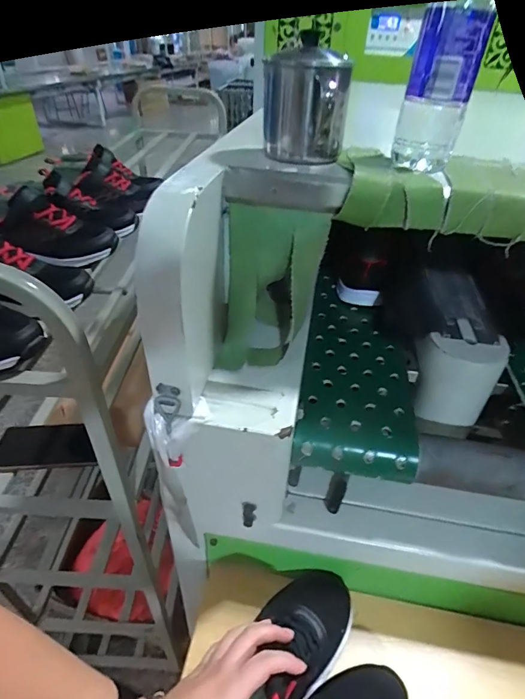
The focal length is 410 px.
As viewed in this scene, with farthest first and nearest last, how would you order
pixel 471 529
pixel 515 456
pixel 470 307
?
pixel 470 307, pixel 471 529, pixel 515 456

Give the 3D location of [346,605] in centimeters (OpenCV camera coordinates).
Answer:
(10.5, 32.2, 50.9)

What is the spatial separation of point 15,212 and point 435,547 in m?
0.683

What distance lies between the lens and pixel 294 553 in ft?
1.728

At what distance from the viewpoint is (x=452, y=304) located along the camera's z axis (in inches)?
23.62

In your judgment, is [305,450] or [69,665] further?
[305,450]

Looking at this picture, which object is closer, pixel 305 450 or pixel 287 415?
pixel 287 415

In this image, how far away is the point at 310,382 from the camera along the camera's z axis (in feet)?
1.721

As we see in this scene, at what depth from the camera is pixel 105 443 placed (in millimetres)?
471

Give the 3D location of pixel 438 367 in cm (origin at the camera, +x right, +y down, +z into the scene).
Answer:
(22.7, 2.4, 52.2)

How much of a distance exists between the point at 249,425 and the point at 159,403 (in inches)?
3.56

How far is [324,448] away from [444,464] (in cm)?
13.7

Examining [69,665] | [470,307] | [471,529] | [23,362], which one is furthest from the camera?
[470,307]

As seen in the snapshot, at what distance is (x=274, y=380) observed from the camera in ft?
1.477

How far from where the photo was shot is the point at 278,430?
39.8 cm

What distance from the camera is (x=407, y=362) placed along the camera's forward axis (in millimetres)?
574

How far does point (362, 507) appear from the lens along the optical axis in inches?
20.59

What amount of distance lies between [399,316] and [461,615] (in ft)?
1.387

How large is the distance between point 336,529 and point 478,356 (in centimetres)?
28.2

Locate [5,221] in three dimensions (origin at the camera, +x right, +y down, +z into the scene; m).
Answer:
(-0.341, -0.171, 0.538)

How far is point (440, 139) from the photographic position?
410mm

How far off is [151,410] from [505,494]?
1.304ft

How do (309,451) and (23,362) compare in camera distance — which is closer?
(23,362)
